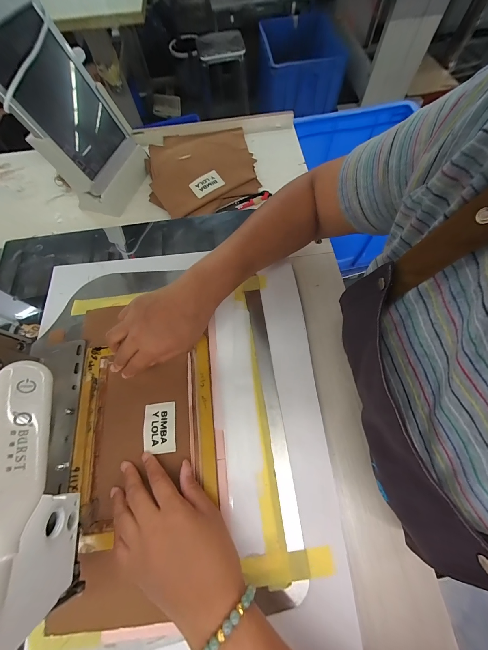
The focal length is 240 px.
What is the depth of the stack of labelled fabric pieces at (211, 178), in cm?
48.6
